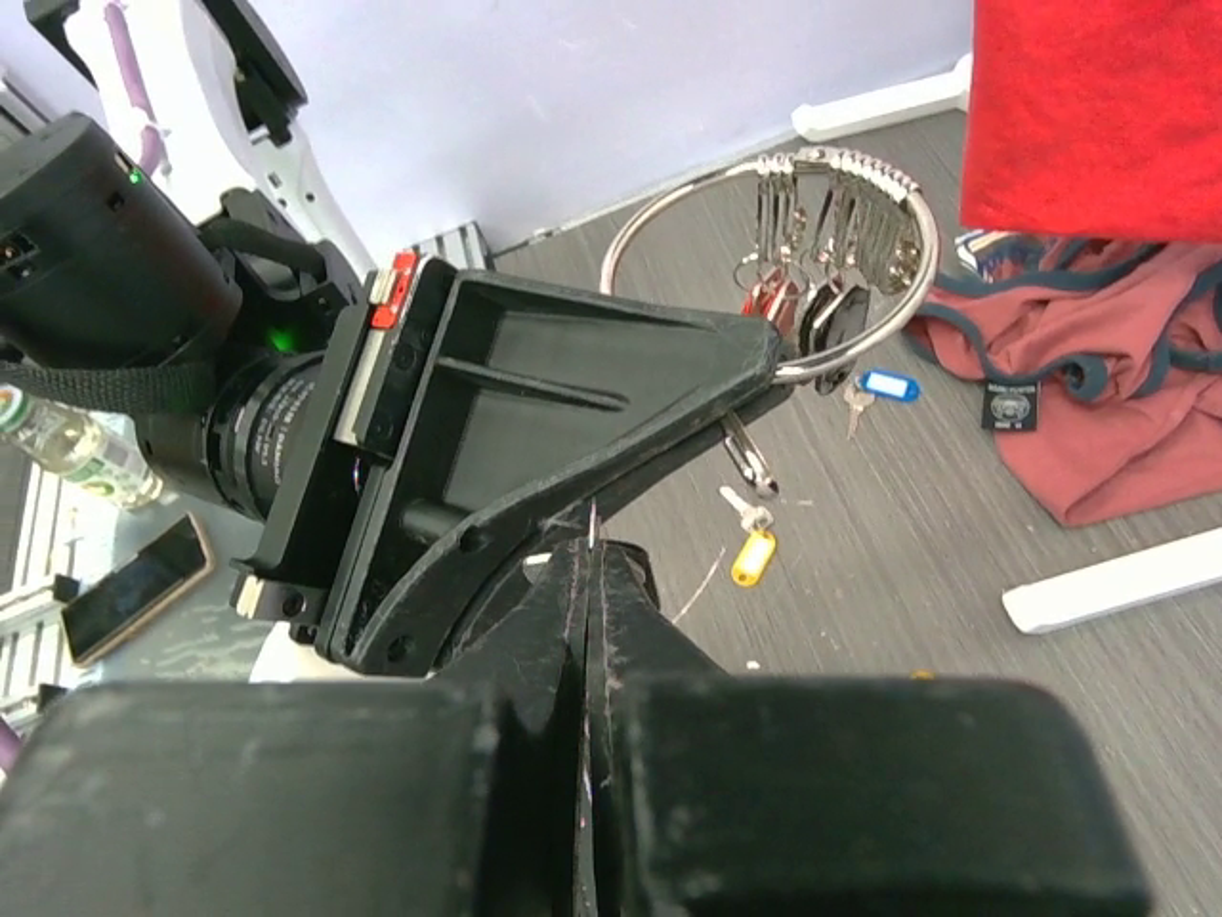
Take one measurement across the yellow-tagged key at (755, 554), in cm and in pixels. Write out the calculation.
Actual size ~ 4.9 cm
Edge pixels: (739, 585), (768, 531)
Size in the image = sqrt((768 - 739)**2 + (585 - 531)**2) = 61 px
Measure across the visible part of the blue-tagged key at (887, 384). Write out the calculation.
Actual size ~ 4.9 cm
Edge pixels: (860, 378), (920, 393)
Size in the image = sqrt((920 - 860)**2 + (393 - 378)**2) = 62 px
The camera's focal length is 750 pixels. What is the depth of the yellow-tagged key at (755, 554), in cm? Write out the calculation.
Depth = focal length * actual size / size in the image = 750 * 4.9 / 61 = 60.2 cm
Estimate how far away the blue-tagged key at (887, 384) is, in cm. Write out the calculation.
Depth = focal length * actual size / size in the image = 750 * 4.9 / 62 = 59.3 cm
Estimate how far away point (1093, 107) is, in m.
0.428
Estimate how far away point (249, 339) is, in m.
0.257
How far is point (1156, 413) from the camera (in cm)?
53.4
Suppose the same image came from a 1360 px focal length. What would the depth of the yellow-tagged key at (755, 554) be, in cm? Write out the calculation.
Depth = focal length * actual size / size in the image = 1360 * 4.9 / 61 = 109.2 cm
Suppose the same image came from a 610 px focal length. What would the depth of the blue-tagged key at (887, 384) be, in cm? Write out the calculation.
Depth = focal length * actual size / size in the image = 610 * 4.9 / 62 = 48.2 cm
